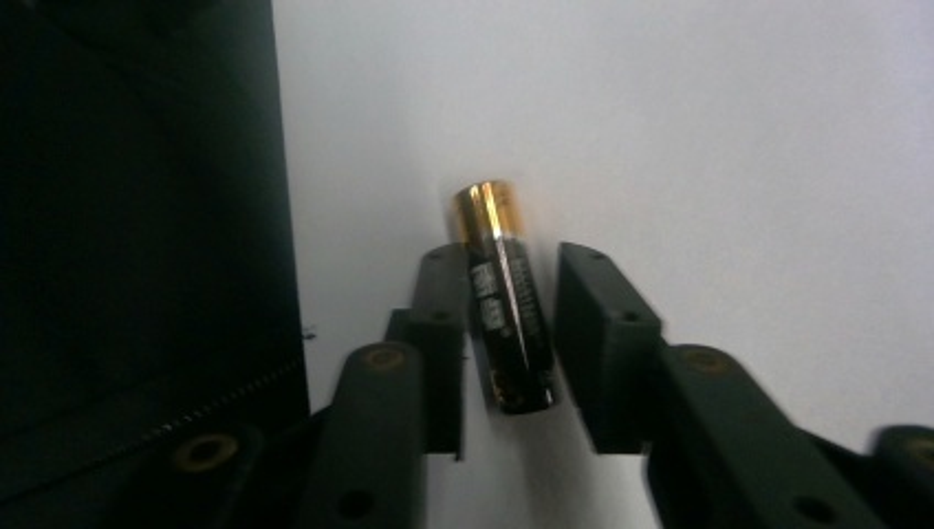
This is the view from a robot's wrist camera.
Input: i need the depth for the black-and-gold battery
a) 19 cm b) 4 cm c) 39 cm d) 9 cm
Output: d
Input: I'm curious how long the black-and-gold battery is.
a) 22 cm b) 10 cm c) 5 cm
Output: c
